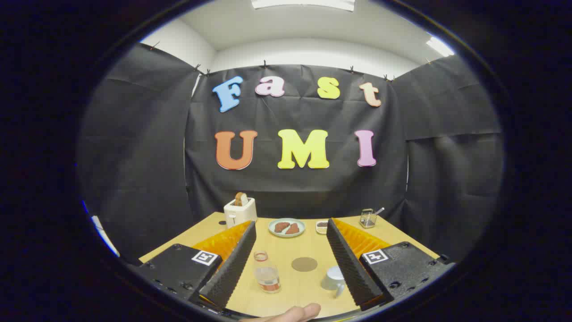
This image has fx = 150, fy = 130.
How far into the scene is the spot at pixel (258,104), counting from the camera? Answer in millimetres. It's 986 millimetres away.
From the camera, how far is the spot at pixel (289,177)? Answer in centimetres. It's about 95.7 centimetres away.
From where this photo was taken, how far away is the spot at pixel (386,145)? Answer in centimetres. 97.2 centimetres.
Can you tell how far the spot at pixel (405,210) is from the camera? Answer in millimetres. About 904 millimetres from the camera.
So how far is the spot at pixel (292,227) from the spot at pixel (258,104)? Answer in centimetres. They're about 97.5 centimetres apart.
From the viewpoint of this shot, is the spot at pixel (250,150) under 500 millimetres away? no
